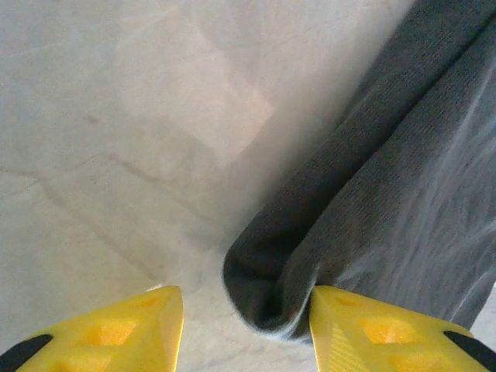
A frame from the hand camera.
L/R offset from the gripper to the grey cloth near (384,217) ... right 4.7 cm
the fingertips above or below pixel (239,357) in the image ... above
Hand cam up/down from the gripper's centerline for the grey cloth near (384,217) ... up
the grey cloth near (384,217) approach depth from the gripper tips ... 2.0 cm
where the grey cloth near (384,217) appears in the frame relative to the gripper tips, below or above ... above
